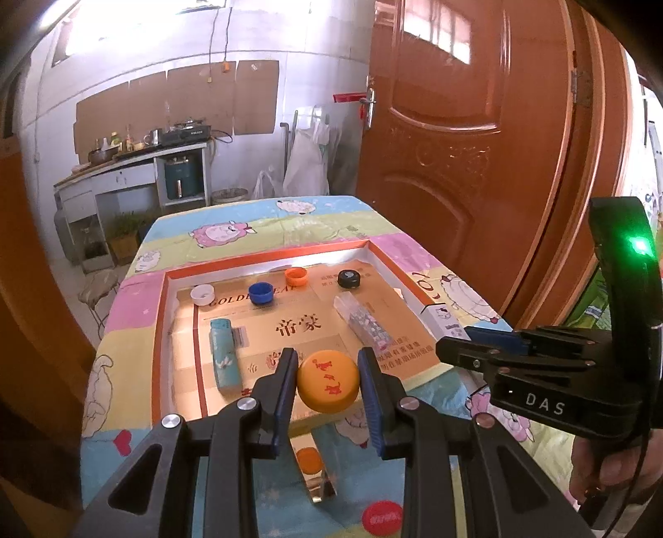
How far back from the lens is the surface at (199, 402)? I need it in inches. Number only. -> 7.4
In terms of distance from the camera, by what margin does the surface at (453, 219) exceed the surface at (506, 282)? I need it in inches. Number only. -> 5.0
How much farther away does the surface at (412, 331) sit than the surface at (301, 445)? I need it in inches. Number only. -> 4.8
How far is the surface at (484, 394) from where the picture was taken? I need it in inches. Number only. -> 8.4
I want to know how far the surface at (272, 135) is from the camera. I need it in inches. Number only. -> 68.2
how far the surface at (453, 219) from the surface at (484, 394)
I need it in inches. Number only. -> 22.8
